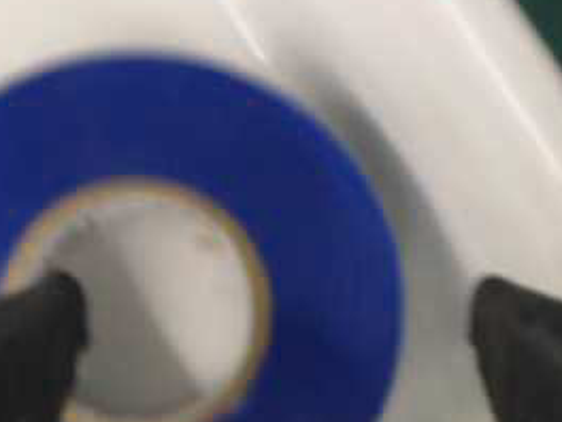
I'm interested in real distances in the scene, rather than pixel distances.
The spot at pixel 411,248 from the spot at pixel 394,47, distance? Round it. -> 0.03m
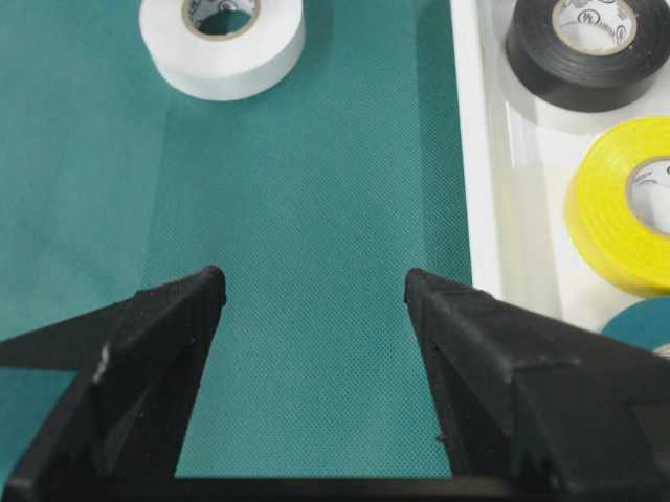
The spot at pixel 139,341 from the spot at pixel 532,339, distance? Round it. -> 0.06m
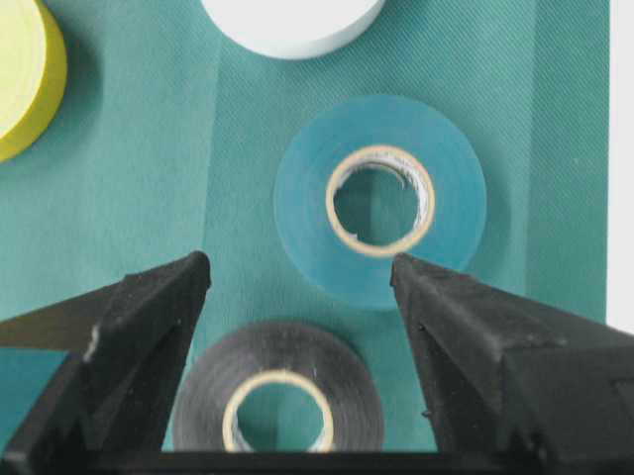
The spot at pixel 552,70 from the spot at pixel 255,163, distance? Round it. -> 0.12m
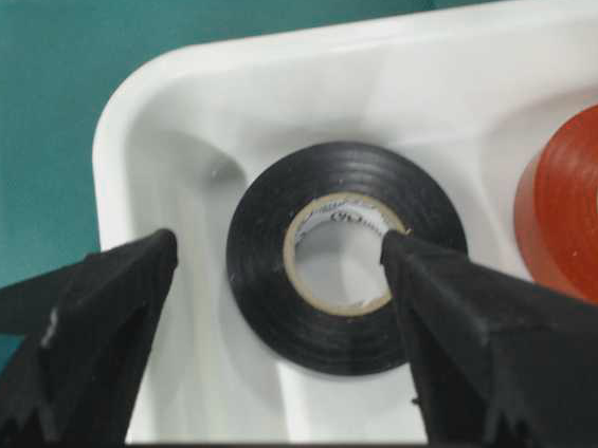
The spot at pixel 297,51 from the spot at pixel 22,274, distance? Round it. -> 0.11m
